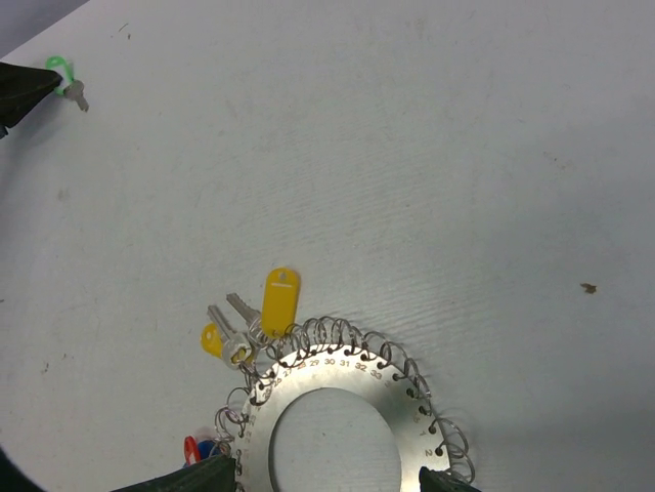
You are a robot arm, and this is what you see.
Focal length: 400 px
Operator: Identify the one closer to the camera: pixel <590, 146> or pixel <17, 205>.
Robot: Pixel <590, 146>.
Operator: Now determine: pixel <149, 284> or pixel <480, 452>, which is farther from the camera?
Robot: Pixel <149, 284>.
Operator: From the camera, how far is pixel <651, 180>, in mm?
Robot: 195 millimetres.
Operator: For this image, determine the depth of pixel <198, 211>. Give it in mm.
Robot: 318 millimetres.
